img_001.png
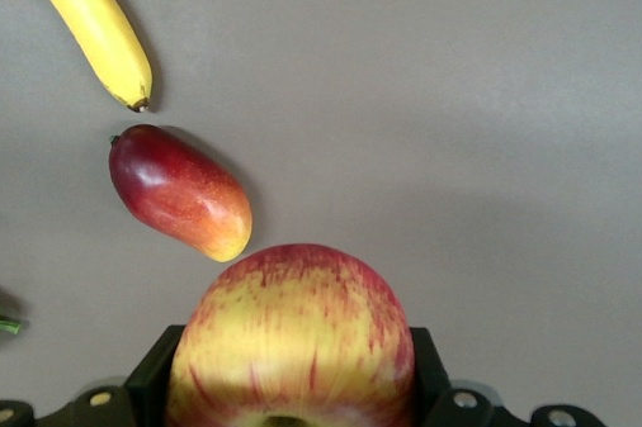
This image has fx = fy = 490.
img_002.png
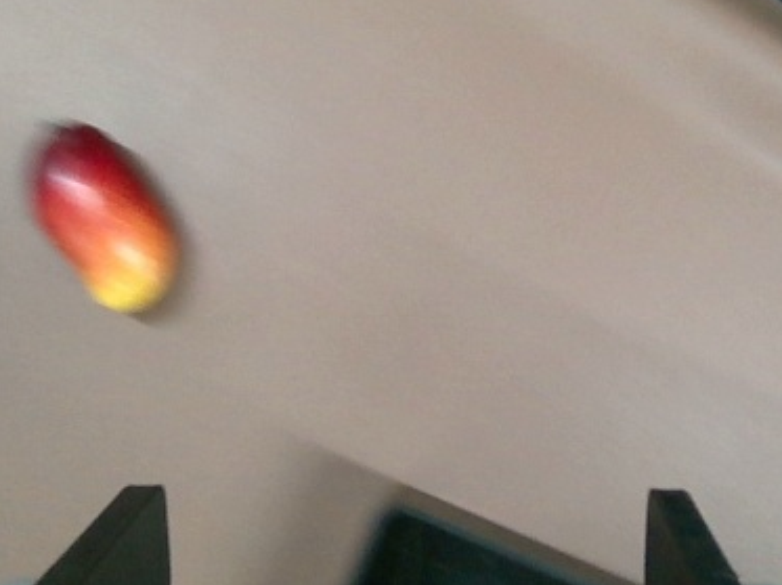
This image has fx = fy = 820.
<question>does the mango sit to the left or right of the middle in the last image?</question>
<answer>left</answer>
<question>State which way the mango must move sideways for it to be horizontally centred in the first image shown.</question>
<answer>right</answer>
